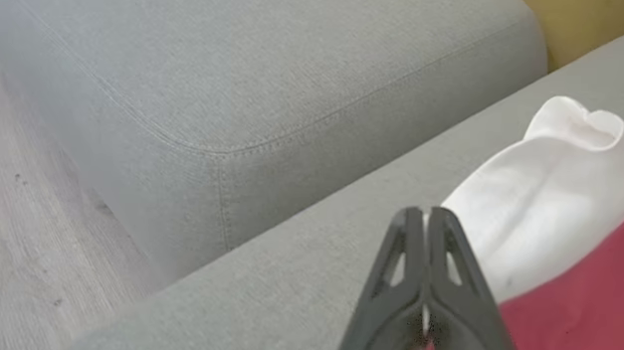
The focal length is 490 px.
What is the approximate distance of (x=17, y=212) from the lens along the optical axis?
36.57 inches

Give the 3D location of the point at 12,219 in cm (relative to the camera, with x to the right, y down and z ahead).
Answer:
(-48.9, 7.4, 91.9)

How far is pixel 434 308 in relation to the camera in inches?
3.10

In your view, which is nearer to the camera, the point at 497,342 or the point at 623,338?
the point at 497,342

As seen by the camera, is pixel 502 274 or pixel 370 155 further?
pixel 370 155

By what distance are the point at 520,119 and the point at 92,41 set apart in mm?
484

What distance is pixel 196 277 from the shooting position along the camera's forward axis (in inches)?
12.55

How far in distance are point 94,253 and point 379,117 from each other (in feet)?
1.830

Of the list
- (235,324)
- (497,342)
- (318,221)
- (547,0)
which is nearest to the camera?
(497,342)

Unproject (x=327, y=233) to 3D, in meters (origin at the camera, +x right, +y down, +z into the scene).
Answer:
(0.011, 0.037, 0.312)

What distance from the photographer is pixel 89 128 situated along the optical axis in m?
0.589

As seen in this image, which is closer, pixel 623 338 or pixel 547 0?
pixel 623 338

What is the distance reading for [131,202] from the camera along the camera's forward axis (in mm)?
546

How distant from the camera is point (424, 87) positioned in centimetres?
52.4

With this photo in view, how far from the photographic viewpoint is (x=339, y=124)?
476mm

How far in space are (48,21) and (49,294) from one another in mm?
382

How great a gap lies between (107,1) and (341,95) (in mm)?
353

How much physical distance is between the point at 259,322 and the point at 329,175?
0.751ft

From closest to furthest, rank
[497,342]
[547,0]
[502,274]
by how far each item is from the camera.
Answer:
[497,342]
[502,274]
[547,0]

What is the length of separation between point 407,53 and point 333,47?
0.265 ft

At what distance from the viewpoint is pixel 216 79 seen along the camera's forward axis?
0.500 m

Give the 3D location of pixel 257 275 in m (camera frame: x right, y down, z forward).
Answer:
(-0.030, 0.058, 0.293)

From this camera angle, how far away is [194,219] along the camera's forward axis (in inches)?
18.40
